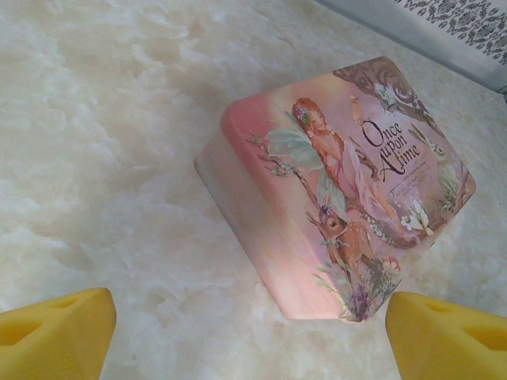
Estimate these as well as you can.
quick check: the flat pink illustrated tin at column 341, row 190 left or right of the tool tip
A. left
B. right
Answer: B
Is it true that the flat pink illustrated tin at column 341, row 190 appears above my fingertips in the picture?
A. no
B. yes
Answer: B
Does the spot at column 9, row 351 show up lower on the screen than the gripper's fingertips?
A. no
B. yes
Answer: B
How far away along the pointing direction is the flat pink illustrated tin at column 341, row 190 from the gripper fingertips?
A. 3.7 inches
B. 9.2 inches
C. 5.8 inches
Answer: C
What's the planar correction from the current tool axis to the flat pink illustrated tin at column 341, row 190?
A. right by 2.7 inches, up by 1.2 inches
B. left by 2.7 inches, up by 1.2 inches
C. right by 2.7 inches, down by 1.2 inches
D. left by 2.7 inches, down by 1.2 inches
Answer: C
